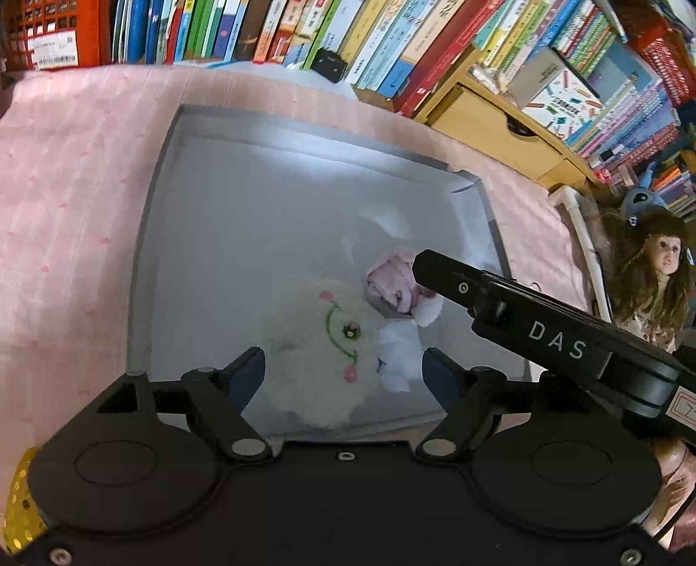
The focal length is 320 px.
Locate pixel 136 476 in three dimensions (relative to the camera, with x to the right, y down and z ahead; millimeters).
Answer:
(-39, 38, 43)

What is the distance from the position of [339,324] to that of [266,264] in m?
0.064

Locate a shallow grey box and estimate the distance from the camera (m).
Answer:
(150, 243), 0.172 m

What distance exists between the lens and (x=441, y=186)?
323 mm

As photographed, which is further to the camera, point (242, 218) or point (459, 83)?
point (459, 83)

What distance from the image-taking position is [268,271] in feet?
0.710

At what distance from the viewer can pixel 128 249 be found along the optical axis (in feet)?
0.585

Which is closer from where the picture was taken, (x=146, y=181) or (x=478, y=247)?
(x=146, y=181)

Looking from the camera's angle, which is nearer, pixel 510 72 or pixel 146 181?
pixel 146 181

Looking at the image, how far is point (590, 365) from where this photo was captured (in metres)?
0.073

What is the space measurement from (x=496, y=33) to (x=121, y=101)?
43.3 centimetres

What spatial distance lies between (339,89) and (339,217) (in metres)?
0.197

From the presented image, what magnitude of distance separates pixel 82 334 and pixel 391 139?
336 millimetres

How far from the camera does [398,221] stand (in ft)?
0.928

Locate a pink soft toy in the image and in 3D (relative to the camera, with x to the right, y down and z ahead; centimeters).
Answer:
(393, 278), at (3.1, 0.3, 21.0)

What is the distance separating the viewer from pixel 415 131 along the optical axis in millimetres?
361

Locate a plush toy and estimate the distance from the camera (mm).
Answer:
(319, 348), 208 mm

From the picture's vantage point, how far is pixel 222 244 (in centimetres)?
20.8

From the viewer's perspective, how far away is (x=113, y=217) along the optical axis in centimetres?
17.9

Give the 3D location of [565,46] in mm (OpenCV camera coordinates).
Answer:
(310, -322, 292)
